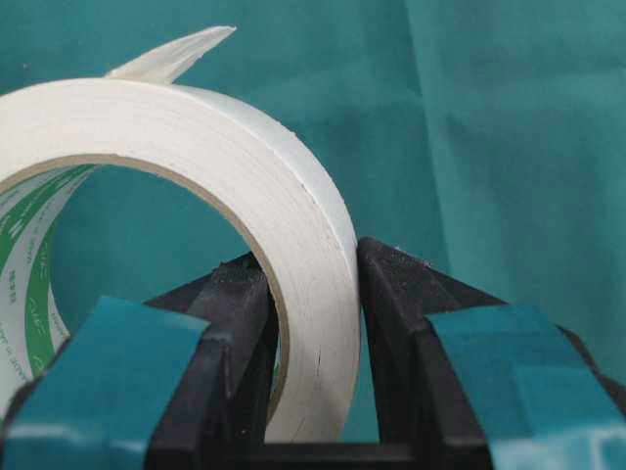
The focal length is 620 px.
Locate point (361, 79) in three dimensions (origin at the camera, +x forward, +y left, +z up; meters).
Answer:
(0.355, -0.034, 0.086)

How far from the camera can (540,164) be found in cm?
33.1

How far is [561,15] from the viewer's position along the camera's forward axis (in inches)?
13.29

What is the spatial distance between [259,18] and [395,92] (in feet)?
0.295

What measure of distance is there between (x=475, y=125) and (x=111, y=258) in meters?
0.216

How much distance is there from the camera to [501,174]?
0.334 m

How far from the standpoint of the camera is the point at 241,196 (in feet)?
0.393

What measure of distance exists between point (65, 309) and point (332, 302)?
275mm

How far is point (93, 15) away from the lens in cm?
36.2

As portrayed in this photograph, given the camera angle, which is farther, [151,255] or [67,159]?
[151,255]

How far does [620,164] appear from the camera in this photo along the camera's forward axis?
0.330 metres

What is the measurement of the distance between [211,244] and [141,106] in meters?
0.238

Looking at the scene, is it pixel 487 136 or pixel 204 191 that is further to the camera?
pixel 487 136

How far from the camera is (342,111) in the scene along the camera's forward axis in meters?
0.354

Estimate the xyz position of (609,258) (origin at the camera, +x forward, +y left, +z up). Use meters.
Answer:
(0.326, -0.162, -0.014)

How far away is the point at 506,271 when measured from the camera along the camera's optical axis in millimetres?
334

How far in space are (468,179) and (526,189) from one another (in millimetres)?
31

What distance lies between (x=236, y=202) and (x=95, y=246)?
0.259 metres

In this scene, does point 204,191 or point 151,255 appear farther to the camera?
point 151,255

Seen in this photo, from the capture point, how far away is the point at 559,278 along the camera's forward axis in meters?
0.329

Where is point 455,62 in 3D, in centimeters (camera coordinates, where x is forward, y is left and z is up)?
(33.8, -8.3, 9.2)
